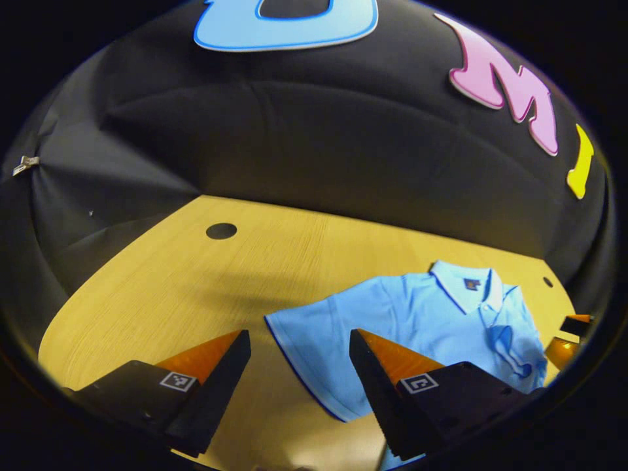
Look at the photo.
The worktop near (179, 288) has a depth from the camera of 20 cm.
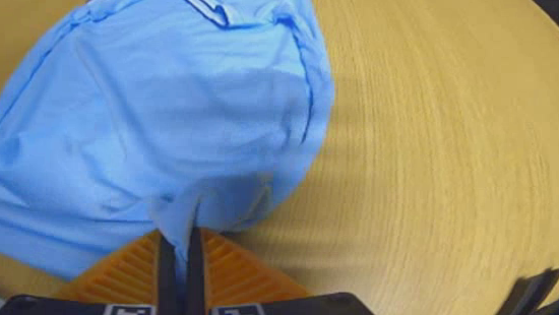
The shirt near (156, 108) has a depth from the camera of 25 cm.
